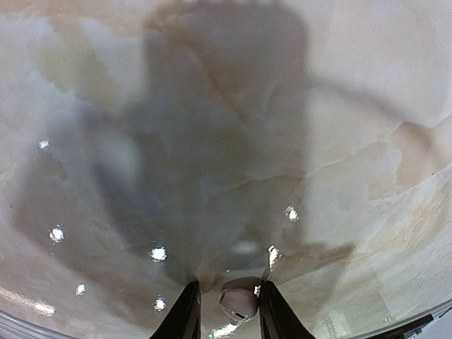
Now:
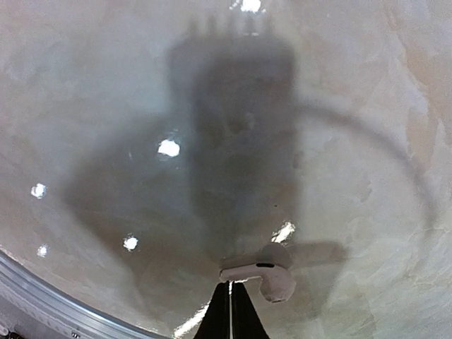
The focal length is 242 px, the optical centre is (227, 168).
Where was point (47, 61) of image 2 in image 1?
out of view
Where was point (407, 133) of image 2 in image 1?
[44, 74]
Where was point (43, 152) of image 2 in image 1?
out of view
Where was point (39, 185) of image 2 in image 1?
out of view
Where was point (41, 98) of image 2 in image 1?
out of view
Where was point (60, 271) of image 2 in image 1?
out of view
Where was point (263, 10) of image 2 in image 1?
out of view
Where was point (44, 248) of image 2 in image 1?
out of view
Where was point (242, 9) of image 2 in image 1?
out of view
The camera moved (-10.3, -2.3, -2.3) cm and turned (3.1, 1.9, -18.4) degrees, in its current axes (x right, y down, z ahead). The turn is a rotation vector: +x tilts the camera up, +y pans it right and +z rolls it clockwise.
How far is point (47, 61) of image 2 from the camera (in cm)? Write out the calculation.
Same point in image 1: out of view, so can't triangulate
Estimated depth ≈ 6.3 cm
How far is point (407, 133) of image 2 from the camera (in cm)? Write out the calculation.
Same point in image 1: (44, 74)
Lens distortion: too large to triangulate
Estimated depth ≈ 6.9 cm
